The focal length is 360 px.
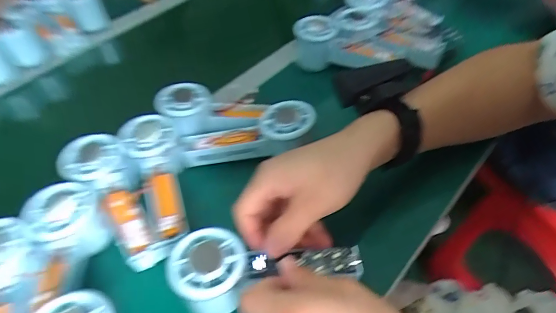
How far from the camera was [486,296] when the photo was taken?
0.42 metres

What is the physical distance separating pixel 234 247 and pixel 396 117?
0.583 ft

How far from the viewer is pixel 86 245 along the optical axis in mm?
329

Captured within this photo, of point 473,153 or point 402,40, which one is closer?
point 473,153

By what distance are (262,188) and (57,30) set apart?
0.56 metres

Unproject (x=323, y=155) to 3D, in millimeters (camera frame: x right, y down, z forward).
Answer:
(36, -1, 288)

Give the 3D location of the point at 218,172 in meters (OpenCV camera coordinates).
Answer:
(-0.069, 0.019, 0.417)

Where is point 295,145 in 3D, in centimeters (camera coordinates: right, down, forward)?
(1.9, -1.2, 37.5)

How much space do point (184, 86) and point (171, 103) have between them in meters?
0.03

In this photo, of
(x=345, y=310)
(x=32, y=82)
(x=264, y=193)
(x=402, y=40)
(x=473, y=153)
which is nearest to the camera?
(x=345, y=310)

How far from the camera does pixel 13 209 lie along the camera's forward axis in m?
0.66

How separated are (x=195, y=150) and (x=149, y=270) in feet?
0.43

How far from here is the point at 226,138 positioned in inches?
15.75

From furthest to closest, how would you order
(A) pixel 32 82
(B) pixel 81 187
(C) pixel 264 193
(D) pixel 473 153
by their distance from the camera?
(A) pixel 32 82
(D) pixel 473 153
(B) pixel 81 187
(C) pixel 264 193

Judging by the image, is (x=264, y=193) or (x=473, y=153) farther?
(x=473, y=153)

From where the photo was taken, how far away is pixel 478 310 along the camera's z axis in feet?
1.30

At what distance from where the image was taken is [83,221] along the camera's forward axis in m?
0.33

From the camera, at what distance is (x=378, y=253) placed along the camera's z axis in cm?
36.2

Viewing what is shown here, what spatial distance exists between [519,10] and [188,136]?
1.937 feet

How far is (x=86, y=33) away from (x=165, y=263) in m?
0.52

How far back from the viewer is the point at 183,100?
416mm

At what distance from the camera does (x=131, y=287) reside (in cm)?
32.9

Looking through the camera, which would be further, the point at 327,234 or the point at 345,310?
the point at 327,234
